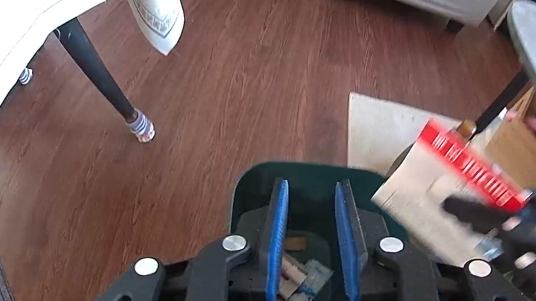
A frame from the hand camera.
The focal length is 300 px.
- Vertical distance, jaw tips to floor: 49.3 cm
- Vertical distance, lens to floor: 61.6 cm
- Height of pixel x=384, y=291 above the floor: 54.5 cm
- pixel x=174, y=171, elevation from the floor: 0.0 cm
